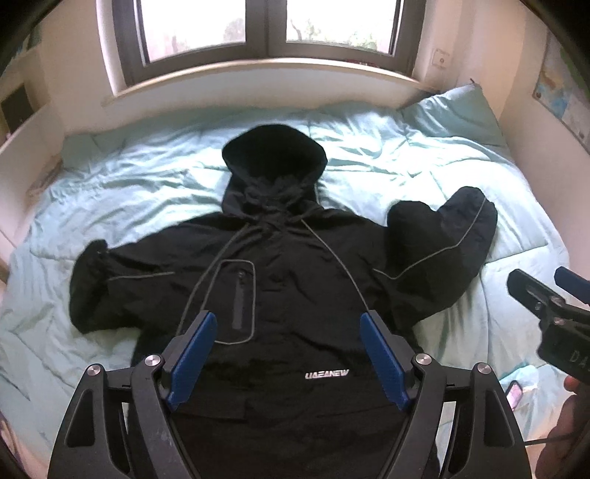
Input: How far from the camera would you say the surface at column 274, row 188 is?
Output: 530 mm.
Input: Checking: how far is the surface at column 299, row 179 from the surface at column 260, row 268?
Output: 239 mm.
Input: how far away is the surface at column 246, row 254 from the camera in this shot
Output: 450 mm.
